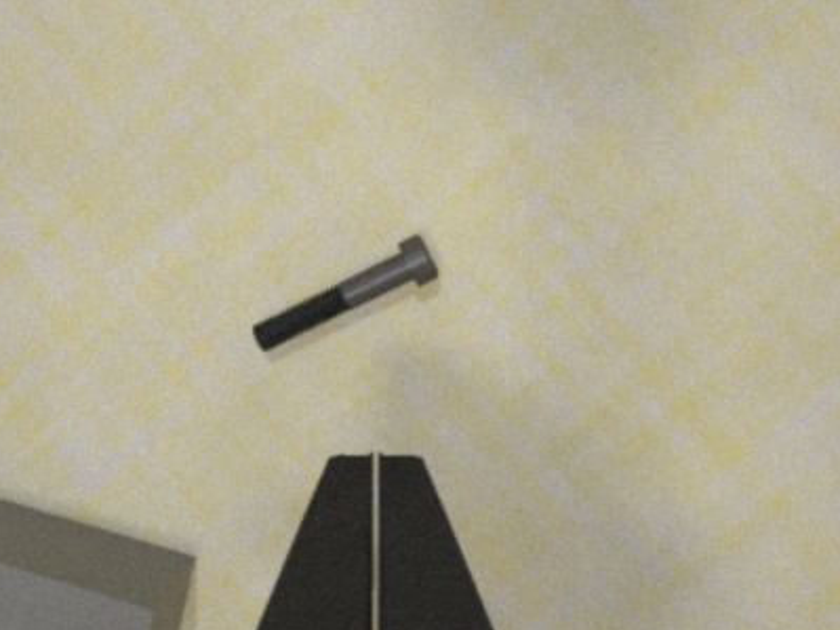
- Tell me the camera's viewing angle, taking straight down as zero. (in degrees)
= 6
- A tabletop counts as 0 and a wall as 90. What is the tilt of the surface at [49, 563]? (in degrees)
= 90
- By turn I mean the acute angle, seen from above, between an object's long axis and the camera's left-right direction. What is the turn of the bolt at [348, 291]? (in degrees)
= 26
